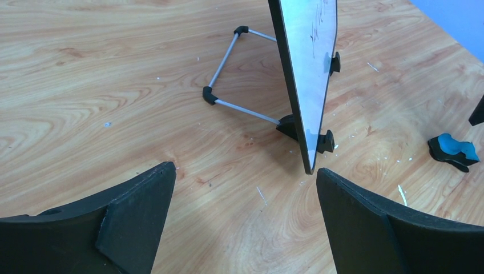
lateral correction for the whiteboard at pixel (305, 18):
right
the whiteboard at pixel (305, 18) along-axis offset from the fingertips:
110 mm
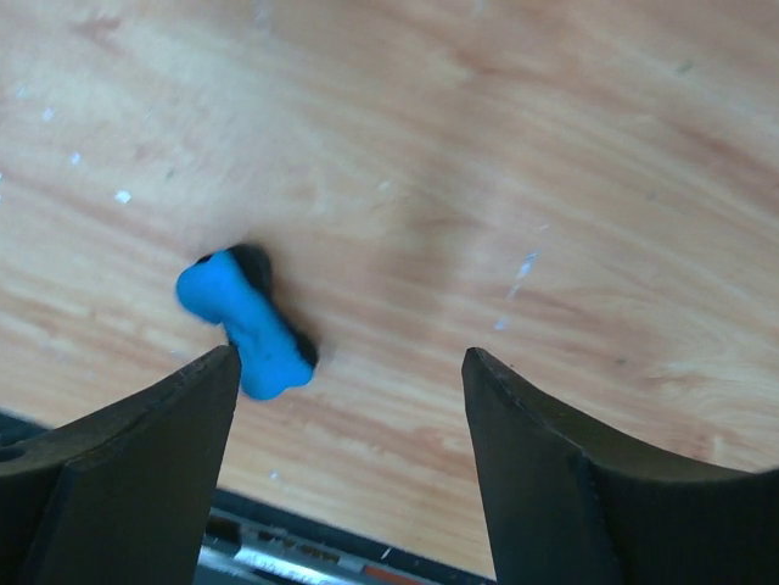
lateral correction for the blue eraser at pixel (223, 287):
left
the blue eraser at pixel (223, 287) along-axis offset from the fingertips:
64 mm
